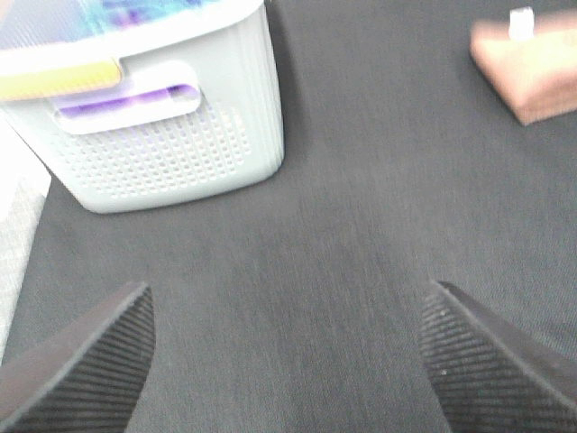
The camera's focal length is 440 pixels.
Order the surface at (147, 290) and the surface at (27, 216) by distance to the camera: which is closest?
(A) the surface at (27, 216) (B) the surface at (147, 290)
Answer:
B
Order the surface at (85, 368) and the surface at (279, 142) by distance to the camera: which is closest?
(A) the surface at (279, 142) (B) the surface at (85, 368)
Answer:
B
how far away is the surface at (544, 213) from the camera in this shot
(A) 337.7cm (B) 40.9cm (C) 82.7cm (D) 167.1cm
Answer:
B
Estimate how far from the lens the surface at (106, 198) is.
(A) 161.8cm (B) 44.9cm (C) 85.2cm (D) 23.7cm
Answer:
B
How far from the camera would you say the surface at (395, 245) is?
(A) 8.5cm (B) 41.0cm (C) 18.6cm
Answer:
B
